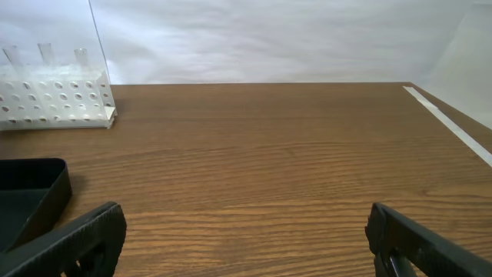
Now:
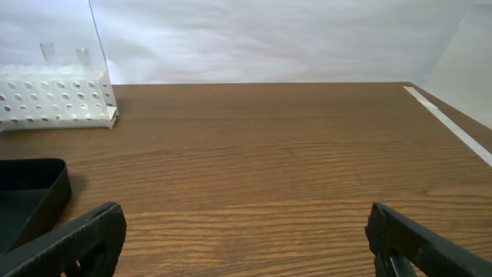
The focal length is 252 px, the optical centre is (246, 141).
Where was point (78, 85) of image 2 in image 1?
[75, 86]
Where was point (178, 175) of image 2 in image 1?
[178, 175]
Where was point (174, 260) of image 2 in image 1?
[173, 260]
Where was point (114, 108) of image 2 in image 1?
[112, 108]
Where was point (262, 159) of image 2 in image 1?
[262, 159]
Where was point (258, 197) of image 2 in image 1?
[258, 197]
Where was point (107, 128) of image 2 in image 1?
[105, 128]
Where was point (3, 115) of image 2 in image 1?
[1, 115]
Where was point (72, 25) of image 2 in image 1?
[71, 24]
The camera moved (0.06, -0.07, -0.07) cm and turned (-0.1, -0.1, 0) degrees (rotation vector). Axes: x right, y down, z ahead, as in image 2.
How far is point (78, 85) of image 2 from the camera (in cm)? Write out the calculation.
In image 1: (75, 86)
Lens distortion: small
Corrected for the turn = (75, 86) rotated by (0.1, 0.1, 0) degrees = (76, 86)
Shift in x = 76 − 78 = -2 px, too small to triangulate
Depth ≈ 38.7 cm
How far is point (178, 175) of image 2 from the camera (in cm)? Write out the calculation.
In image 1: (178, 175)
Lens distortion: small
Corrected for the turn = (178, 175) rotated by (0.1, 0.1, 0) degrees = (178, 175)
Shift in x = 178 − 178 = 0 px, too small to triangulate
Depth ≈ 34.8 cm
